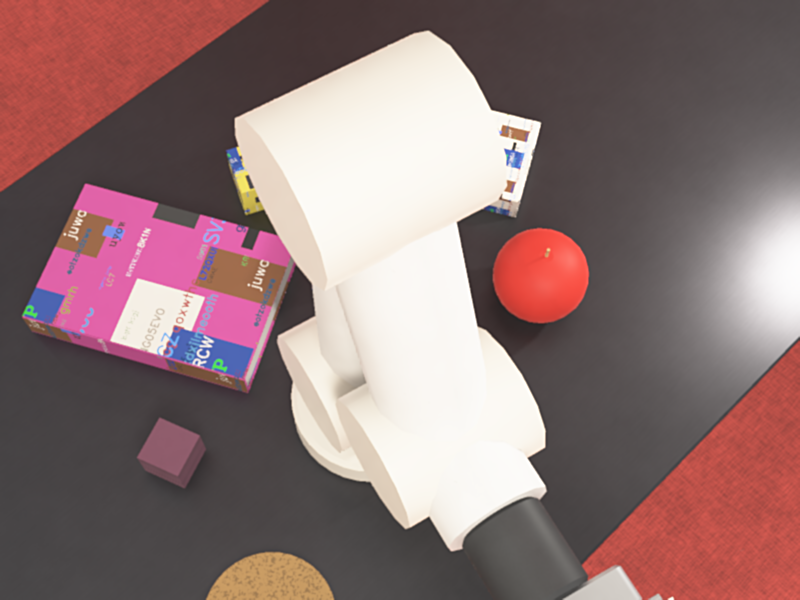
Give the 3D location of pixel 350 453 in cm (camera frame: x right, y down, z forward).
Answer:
(-3.7, 11.4, 83.0)

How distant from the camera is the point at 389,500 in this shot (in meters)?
0.707

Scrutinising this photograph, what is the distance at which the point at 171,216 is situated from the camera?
0.918m

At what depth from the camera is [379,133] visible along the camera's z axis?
1.653ft

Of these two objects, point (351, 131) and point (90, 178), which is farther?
point (90, 178)

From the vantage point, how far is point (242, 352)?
0.869 meters

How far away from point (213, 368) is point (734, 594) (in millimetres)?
1187

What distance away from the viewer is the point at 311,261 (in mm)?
534

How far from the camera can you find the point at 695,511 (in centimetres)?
180.8

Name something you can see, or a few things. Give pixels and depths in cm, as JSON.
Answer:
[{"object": "block", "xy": [172, 452], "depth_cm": 82.8}]

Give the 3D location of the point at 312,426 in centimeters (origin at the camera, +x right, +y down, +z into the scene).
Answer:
(-6.6, 9.5, 83.8)

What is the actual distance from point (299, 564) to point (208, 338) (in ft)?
0.617

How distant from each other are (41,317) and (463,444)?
1.276 feet

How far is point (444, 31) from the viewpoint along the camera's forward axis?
103.9cm

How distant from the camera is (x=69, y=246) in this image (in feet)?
2.967

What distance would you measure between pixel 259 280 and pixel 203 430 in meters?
0.127

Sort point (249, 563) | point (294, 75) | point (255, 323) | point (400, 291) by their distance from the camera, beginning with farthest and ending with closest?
point (294, 75)
point (255, 323)
point (249, 563)
point (400, 291)

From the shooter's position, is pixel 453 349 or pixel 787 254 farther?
pixel 787 254
